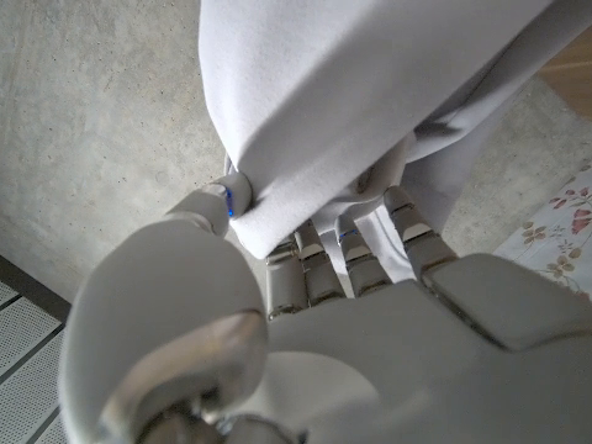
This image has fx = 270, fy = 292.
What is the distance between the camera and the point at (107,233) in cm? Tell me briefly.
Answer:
Roughly 94.8 centimeters from the viewpoint.
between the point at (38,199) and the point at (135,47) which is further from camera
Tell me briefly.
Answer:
The point at (38,199), I'd say.
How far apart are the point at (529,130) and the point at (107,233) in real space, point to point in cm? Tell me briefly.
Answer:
133.2 centimeters or so.
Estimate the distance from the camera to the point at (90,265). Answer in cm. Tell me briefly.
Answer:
99.7 centimeters from the camera.
